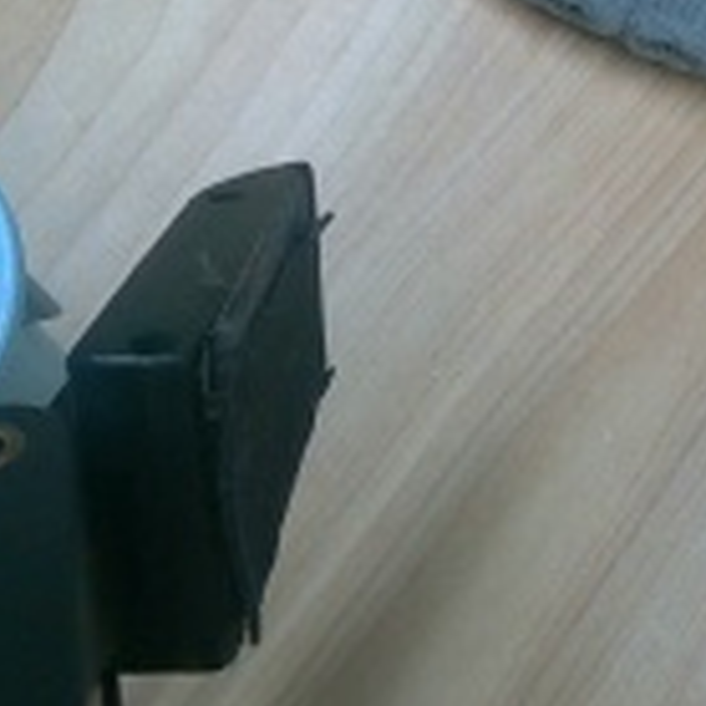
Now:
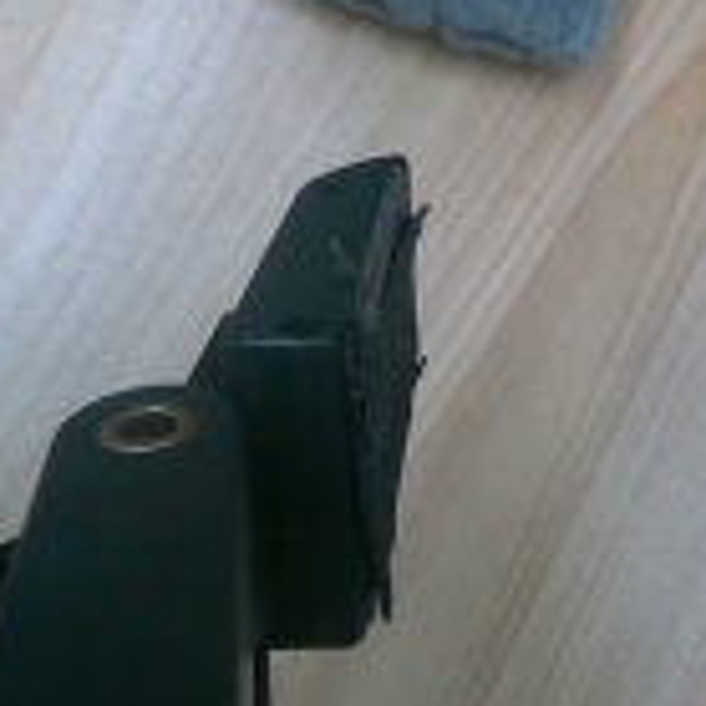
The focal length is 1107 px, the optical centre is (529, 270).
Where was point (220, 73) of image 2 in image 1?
[439, 53]
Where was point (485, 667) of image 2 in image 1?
[605, 555]
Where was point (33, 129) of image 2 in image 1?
[285, 79]
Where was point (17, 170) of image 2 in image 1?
[270, 109]
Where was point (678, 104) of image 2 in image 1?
out of view
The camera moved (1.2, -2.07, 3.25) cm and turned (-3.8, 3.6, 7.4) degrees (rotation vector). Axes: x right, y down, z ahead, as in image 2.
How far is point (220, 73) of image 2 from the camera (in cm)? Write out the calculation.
Match in image 1: (439, 53)
Lens distortion: small
With the camera's turn undone = (439, 53) rotated by (3.8, -3.6, -7.4) degrees = (334, -8)
Parallax in x = 334 - 220 = 114 px
Pixels from centre = 334 - 529 = -195 px
Depth = (focal length * move right - pixels from centre * move ahead) / parallax = (1107 * 1.2 - (-195) * 3.25) / 114 = (1328.4 - (-633.75)) / 114 = 1962.15 / 114 = 17.2 cm
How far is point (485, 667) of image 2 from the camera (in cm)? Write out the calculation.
Match in image 1: (605, 555)
Lens distortion: small
With the camera's turn undone = (605, 555) rotated by (3.8, -3.6, -7.4) degrees = (566, 470)
Parallax in y = 470 - 667 = -197 px
Pixels from centre = 470 - 270 = 200 px
Depth = (focal length * move down - pixels from centre * move ahead) / parallax = (1107 * (-2.07) - 200 * 3.25) / (-197) = (-2291.49 - 650) / (-197) = -2941.49 / (-197) = 14.9 cm
